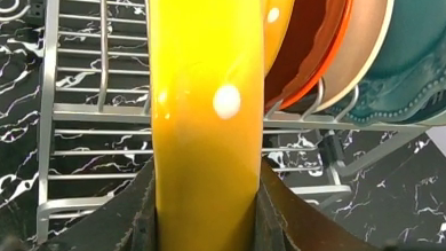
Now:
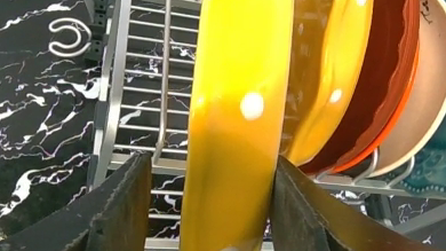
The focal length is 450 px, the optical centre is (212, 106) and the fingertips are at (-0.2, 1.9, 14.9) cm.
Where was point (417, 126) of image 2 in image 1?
[359, 56]
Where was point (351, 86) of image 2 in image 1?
[289, 4]
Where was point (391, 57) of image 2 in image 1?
out of view
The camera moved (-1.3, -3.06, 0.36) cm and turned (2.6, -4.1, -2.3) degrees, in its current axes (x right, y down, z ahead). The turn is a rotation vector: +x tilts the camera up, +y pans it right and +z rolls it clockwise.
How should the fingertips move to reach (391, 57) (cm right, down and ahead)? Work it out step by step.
Match in image 1: out of view, so can't triangulate
Depth ≈ 23.1 cm
Right of the camera = (x − centre x) × depth / focal length = (391 − 212) × 23.1 / 450 = 9.2 cm
Down from the camera = (y − centre y) × depth / focal length = (57 − 106) × 23.1 / 450 = -2.5 cm
From the fingertips = (right, down, depth) − fingertips = (9.2, -2.5, 23.1) − (-0.2, 1.9, 14.9) = (9.4, -4.4, 8.2) cm
Would closing now pinch that exact spot? no
